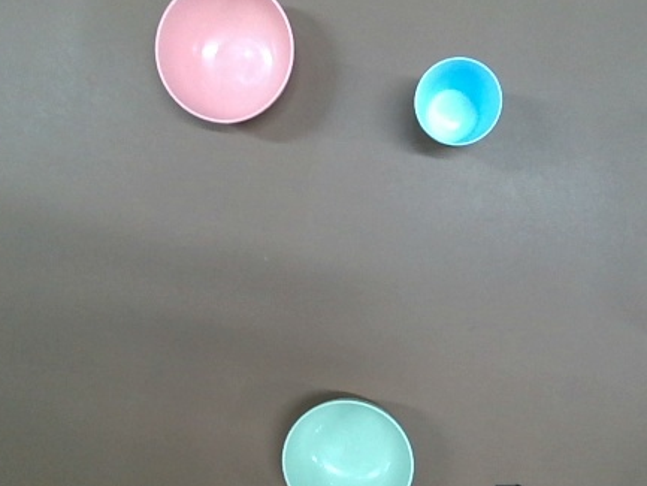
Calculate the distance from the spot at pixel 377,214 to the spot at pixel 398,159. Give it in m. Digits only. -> 0.060
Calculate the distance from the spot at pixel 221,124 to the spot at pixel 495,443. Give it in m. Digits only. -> 0.446
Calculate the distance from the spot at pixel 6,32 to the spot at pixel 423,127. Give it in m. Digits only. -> 0.456
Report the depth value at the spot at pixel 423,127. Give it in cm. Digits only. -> 54.7
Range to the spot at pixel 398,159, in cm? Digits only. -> 59.6
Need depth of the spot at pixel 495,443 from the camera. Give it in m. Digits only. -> 0.599
